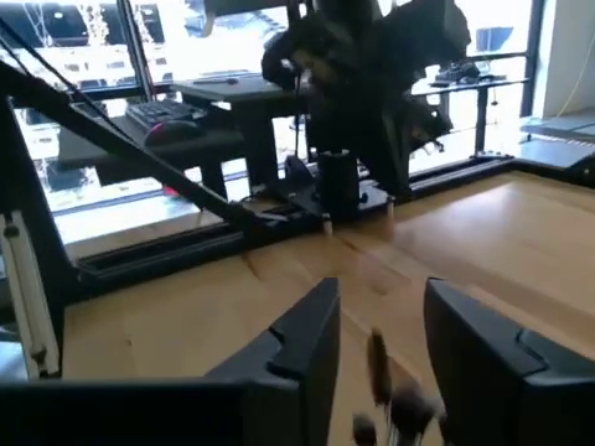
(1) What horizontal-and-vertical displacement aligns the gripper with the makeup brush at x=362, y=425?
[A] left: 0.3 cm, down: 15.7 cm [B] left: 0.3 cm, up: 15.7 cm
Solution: A
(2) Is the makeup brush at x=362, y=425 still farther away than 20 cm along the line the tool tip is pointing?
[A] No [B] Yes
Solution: A
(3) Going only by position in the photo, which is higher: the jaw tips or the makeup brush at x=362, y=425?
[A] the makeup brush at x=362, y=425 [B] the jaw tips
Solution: B
